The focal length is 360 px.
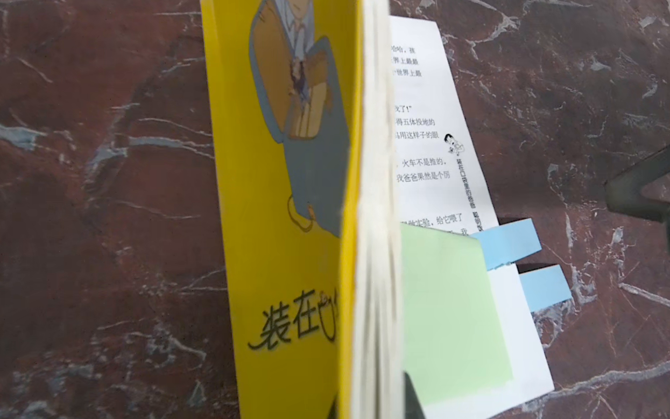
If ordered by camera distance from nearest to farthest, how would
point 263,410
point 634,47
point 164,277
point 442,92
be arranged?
point 263,410 < point 164,277 < point 442,92 < point 634,47

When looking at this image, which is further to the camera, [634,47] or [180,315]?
[634,47]

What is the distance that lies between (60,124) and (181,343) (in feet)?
0.342

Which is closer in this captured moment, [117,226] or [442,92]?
[117,226]

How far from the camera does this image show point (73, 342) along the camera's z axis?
15.3cm

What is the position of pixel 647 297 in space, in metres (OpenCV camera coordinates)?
(0.213, 0.056, 0.229)

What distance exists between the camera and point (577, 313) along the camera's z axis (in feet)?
0.693

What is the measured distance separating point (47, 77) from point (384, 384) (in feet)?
0.639

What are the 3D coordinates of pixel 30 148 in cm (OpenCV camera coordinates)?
(-12.7, -2.5, 16.6)

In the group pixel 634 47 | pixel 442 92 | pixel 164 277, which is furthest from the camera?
pixel 634 47

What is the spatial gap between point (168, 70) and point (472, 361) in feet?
0.649

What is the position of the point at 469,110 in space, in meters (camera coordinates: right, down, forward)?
(0.091, -0.062, 0.230)

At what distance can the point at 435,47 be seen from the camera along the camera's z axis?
0.715ft

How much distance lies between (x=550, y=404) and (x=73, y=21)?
0.305 m

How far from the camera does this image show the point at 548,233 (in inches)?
8.69

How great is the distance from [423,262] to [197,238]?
10.4 centimetres

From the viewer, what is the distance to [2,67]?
171mm

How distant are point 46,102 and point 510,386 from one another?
0.242m

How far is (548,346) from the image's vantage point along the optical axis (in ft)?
0.659

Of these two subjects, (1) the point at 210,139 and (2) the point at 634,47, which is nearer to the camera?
(1) the point at 210,139

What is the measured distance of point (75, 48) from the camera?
7.11 inches

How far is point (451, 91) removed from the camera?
21.1 centimetres

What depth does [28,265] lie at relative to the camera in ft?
0.512
